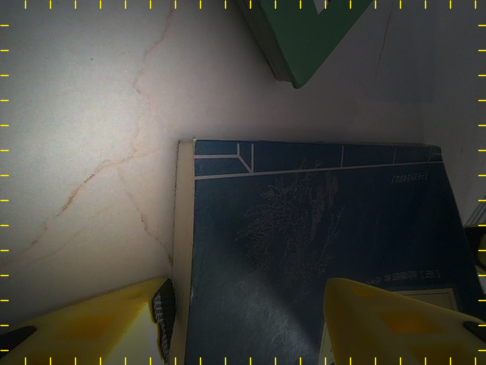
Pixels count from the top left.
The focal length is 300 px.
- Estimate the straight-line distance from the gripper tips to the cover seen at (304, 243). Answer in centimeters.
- 3.5 cm
